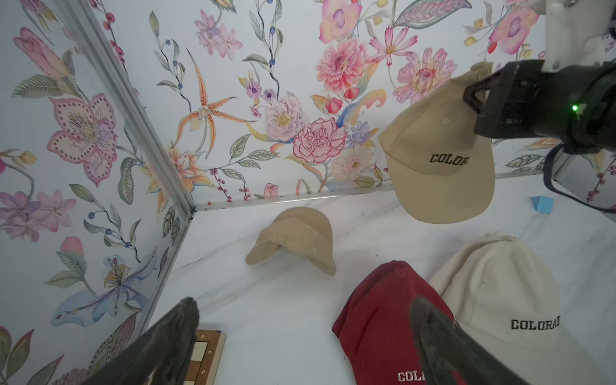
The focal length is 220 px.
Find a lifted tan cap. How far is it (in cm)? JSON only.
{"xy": [436, 186], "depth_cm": 33.7}
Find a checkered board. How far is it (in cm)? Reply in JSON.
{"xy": [204, 350], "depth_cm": 37.4}
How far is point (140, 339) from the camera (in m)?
0.071
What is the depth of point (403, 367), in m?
0.284
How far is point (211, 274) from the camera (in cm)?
51.1
